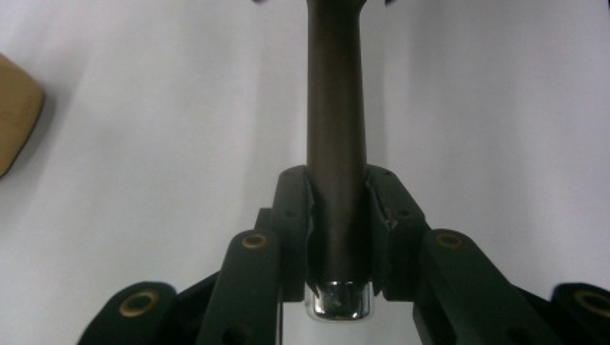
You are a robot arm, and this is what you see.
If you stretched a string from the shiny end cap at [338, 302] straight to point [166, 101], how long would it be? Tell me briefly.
Somewhere around 5.8 in.
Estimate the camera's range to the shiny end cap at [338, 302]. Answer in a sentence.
I'd estimate 3.1 in.
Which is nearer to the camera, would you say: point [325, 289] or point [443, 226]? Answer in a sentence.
It's point [325, 289].
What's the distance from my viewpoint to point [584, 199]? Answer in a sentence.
That's 5.3 in.
